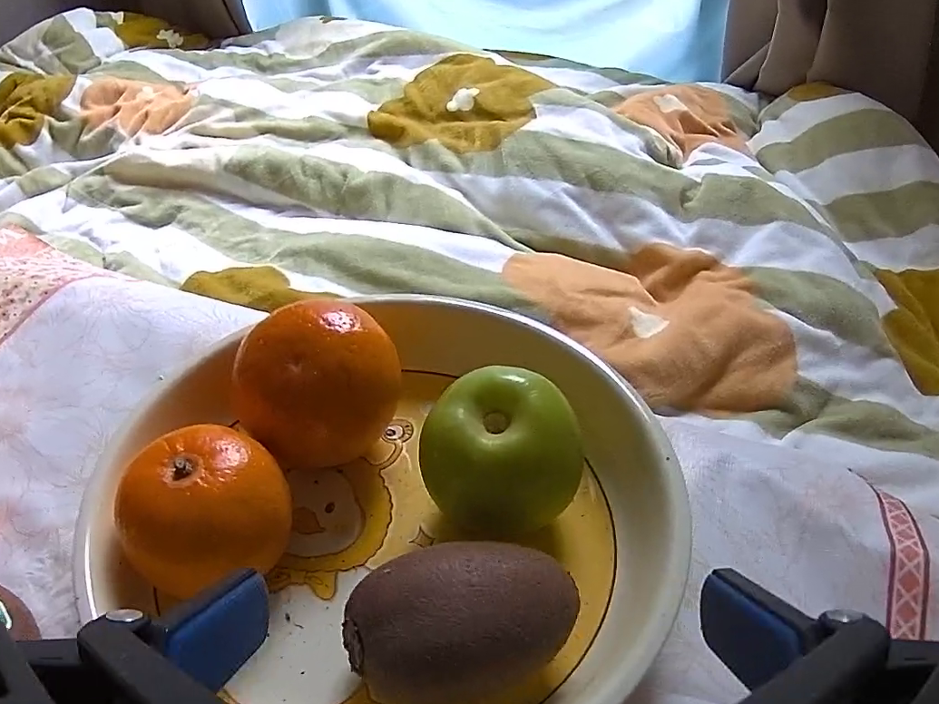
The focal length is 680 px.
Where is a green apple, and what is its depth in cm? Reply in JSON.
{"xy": [502, 452], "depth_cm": 20.2}
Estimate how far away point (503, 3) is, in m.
1.27
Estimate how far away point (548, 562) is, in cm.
18.9
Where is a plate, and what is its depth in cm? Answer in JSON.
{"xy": [622, 538], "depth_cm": 22.3}
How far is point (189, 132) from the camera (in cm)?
91.5
